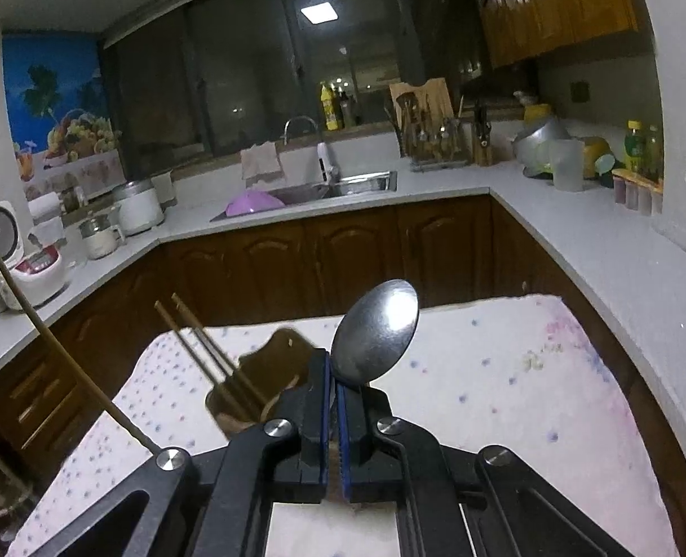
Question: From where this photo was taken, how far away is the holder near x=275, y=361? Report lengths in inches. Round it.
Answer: 13 inches.

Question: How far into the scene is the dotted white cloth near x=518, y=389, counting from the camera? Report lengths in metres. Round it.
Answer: Its depth is about 0.40 metres.

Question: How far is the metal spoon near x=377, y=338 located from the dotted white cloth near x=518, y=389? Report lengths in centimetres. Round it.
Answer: 39 centimetres or so.

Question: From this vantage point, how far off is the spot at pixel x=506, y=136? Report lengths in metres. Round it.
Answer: 1.47 metres.

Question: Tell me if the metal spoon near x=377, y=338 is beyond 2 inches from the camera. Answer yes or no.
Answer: Yes.

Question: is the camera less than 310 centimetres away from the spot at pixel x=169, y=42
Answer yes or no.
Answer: Yes.

